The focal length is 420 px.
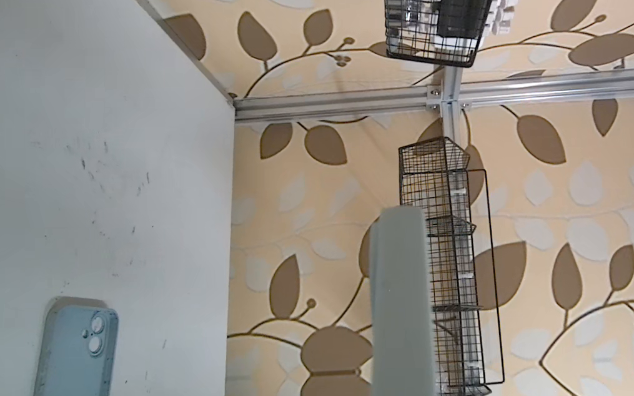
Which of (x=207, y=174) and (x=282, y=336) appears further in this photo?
(x=282, y=336)

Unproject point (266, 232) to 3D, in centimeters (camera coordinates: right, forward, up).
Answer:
(-8.7, 83.2, -6.5)

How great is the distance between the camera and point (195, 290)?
0.652 meters

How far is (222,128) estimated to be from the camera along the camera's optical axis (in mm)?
776

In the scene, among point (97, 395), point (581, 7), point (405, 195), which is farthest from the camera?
point (405, 195)

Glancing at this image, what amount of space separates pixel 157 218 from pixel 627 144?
80.0cm

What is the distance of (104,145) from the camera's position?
0.509 meters

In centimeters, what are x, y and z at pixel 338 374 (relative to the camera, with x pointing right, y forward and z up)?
(4.3, 73.0, -29.3)

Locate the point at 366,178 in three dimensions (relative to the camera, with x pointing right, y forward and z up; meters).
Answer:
(0.102, 0.814, 0.034)

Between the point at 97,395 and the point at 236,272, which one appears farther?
the point at 236,272

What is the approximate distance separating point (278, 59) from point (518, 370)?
64.1cm

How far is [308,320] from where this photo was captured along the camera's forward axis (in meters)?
0.769

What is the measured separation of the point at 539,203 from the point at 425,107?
11.00 inches

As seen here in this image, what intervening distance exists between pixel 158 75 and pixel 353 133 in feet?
1.189

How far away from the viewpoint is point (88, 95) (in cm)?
49.2

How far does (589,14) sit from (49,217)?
0.724 m

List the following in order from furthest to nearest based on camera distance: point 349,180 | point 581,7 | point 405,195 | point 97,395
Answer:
point 349,180 → point 405,195 → point 581,7 → point 97,395

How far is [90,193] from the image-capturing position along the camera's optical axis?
482mm

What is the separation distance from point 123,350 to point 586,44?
79.1 centimetres

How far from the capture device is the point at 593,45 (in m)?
0.647

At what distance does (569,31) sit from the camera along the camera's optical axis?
0.623m

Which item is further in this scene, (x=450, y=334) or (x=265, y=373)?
(x=265, y=373)

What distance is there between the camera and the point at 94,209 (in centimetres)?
48.5
